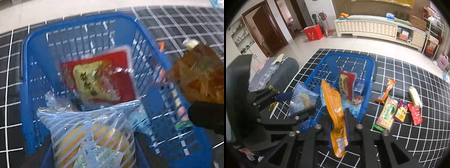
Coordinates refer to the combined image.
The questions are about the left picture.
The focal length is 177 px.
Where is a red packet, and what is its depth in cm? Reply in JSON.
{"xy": [100, 78], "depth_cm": 23.5}
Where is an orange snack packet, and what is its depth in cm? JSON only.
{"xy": [203, 78], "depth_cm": 10.5}
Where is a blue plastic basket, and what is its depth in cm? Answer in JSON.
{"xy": [79, 21], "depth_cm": 24.3}
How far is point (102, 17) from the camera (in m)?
0.25
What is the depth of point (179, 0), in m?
1.26
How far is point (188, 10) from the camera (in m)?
0.47
